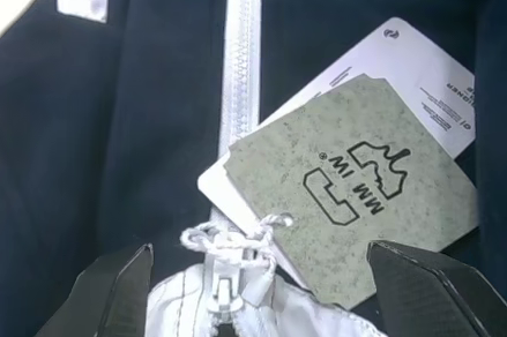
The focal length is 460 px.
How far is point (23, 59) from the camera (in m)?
0.15
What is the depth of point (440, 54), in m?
0.16
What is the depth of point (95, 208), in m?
0.15
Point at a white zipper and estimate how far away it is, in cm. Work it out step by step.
Location: (240, 52)
Edges: (224, 51), (260, 52)
Size in pixels = √((260 - 224)² + (52 - 51)²) = 36 px
Physical size ≈ 1.3 cm
Distance = focal length × physical size / size in pixels = 460 × 1.3 / 36 = 16.6 cm
